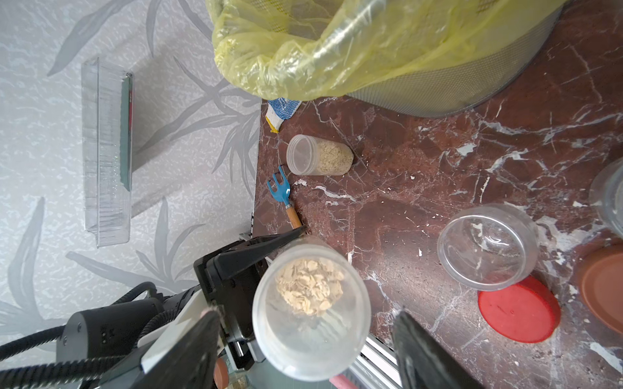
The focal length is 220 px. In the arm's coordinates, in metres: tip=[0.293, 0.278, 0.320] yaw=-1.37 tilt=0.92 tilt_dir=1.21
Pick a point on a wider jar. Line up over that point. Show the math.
Wider jar: pixel (314, 156)
Spot straight below the gripper: (444, 247)
Gap right in the picture ≈ -0.189 m
Gap up in the picture ≈ 0.105 m
Picture right, in the arm's axes = (cos(yaw), sin(yaw)) = (cos(-1.37), sin(-1.37)) = (0.199, -0.980)
Picture up, in the arm's axes = (-sin(yaw), cos(yaw)) = (0.980, 0.199)
Move = gap right · picture right + gap up · picture up = -0.189 · (0.199, -0.980) + 0.105 · (0.980, 0.199) = (0.065, 0.206) m
New position = tip + move = (0.293, 0.278) + (0.065, 0.206) = (0.358, 0.484) m
Distance to move = √(0.065² + 0.206²) = 0.216 m
Lined up already (within 0.02 m)? 0.216 ≥ 0.02, so no
